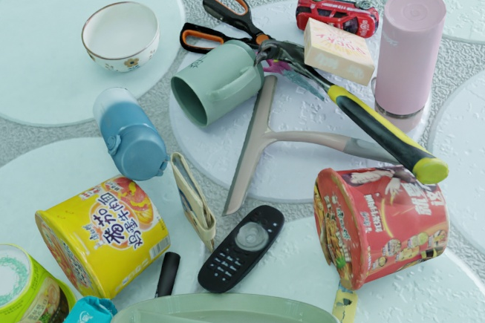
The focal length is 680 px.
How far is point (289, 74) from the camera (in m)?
0.927
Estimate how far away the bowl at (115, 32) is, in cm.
99.7
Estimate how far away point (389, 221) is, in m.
0.701
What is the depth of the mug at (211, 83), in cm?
90.5
